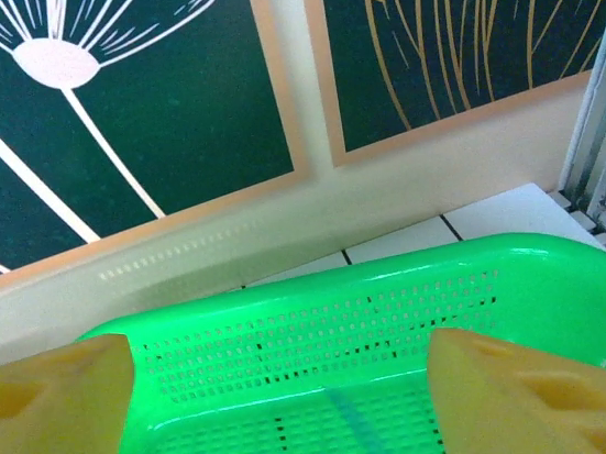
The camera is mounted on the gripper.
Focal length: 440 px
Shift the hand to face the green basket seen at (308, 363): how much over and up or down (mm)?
right 26; down 172
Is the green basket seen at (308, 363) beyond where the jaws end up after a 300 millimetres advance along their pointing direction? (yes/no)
No
